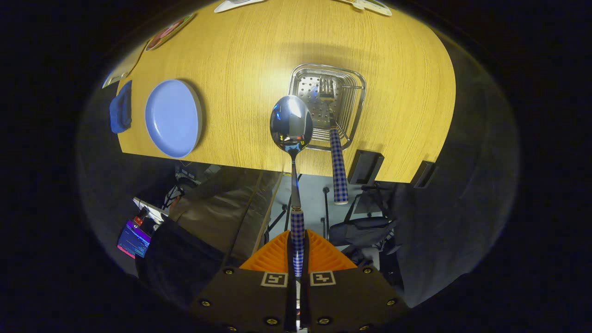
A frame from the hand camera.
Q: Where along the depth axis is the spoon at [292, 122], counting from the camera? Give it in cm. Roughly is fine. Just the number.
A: 15
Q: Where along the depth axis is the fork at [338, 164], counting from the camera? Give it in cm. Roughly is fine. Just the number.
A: 15
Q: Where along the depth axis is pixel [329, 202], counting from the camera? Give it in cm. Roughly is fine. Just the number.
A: 132
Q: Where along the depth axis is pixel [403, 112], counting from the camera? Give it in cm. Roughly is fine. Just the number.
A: 21
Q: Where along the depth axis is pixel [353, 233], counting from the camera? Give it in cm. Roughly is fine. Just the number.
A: 89
